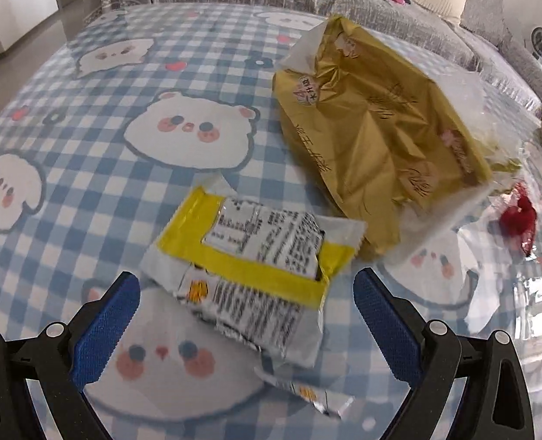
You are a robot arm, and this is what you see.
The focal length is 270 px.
Q1. Is distance camera to the counter located at (83, 177) smaller than 9 centimetres? Reply YES or NO.
A1. NO

Q2. The spot at (281, 165): more than 30 centimetres from the lens or not? Reply YES or NO.
A2. NO

Q3. If you measured straight from the spot at (73, 237) to the counter located at (83, 177) with a ruler, what would you get? [centimetres]
A3. 4.7 centimetres

Q4. Depth check: is the spot at (217, 19) in front of the torn strip located at (309, 390) from the camera's point of view? Reply YES or NO.
A4. NO

Q5. Estimate the camera's range to the spot at (349, 86). [centimetres]
A5. 16.4 centimetres

Q6. Which one's further back, the spot at (378, 296) or the spot at (436, 131)?
A6. the spot at (436, 131)

Q7. How far away does the spot at (73, 237) sit from the point where this was shot? [centimetres]
A7. 13.5 centimetres

